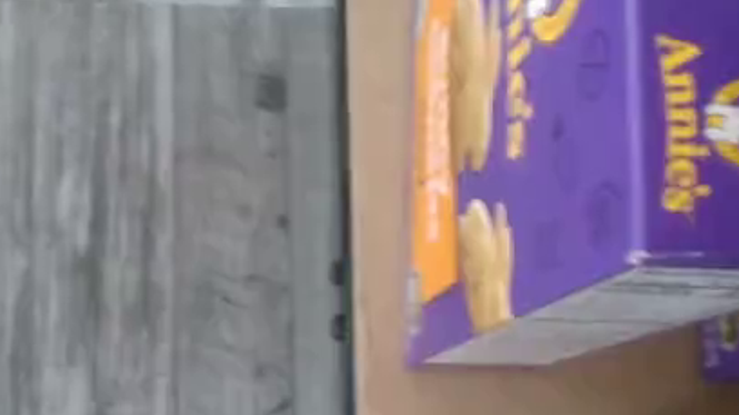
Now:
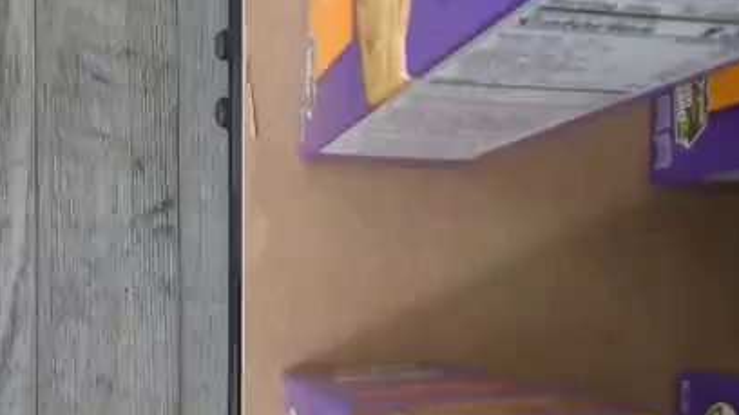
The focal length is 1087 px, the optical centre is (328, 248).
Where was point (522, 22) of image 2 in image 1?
[598, 290]
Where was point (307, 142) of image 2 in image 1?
[412, 353]
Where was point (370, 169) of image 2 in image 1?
[463, 374]
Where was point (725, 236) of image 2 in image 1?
out of view
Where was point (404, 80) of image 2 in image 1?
[508, 318]
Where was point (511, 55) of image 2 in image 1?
[589, 304]
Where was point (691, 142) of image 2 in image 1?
[732, 345]
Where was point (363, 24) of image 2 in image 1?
[467, 271]
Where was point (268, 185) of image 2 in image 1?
[379, 390]
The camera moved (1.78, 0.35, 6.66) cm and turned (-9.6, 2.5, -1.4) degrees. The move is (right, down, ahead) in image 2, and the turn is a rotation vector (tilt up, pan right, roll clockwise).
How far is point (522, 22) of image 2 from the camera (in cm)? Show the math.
Match in image 1: (598, 290)
Lens distortion: small
Without the rotation = (598, 290) rotated by (9.6, -2.5, 1.4) degrees = (551, 114)
Disparity in y = 114 - 22 = 92 px
Pixels from centre = 114 - 248 = -134 px
Depth = (focal length × move down - pixels from centre × move ahead) / disparity = (1087 × 0.35 - (-134) × 6.66) / 92 = (380.45 - (-892.44)) / 92 = 1272.89 / 92 = 13.8 cm
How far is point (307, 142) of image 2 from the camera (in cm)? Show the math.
Match in image 1: (412, 353)
Lens distortion: small
Without the rotation = (412, 353) rotated by (9.6, -2.5, 1.4) degrees = (364, 172)
Disparity in x = 364 - 307 = 57 px
Pixels from centre = 364 - 328 = 36 px
Depth = (focal length × move right - pixels from centre × move ahead) / disparity = (1087 × 1.78 - 36 × 6.66) / 57 = (1934.86 - 239.76) / 57 = 1695.1 / 57 = 29.7 cm
